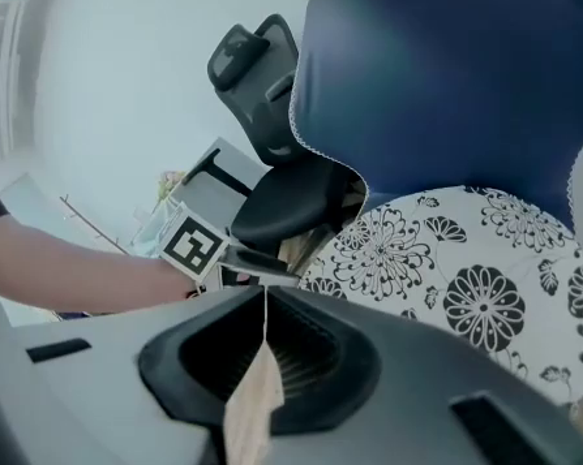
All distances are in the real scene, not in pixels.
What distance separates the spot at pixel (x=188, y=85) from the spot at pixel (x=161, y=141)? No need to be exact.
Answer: approx. 462 mm
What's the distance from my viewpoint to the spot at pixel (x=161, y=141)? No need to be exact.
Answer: approx. 1051 mm
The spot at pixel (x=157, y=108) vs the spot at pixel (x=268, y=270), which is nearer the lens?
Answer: the spot at pixel (x=268, y=270)
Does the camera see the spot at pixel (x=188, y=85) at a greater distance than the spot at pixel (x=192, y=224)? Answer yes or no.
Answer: yes
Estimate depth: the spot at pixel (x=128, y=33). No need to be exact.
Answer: approx. 517 mm
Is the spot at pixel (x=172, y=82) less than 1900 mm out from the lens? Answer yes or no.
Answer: yes
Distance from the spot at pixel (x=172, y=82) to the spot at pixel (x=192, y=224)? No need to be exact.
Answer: approx. 1136 mm
